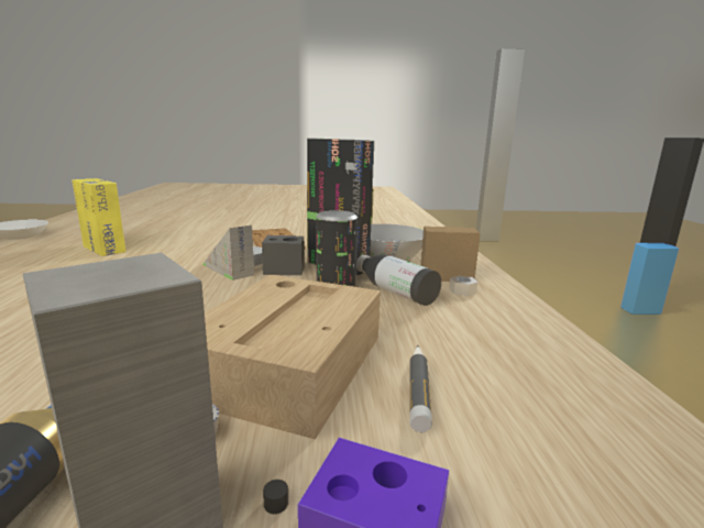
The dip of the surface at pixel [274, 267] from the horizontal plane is 90°.
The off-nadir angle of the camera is 73°.
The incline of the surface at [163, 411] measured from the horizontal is 90°.
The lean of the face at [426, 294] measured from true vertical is 0°.
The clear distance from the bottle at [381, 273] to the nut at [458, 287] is 44 mm.
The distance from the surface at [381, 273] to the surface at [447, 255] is 135 mm.
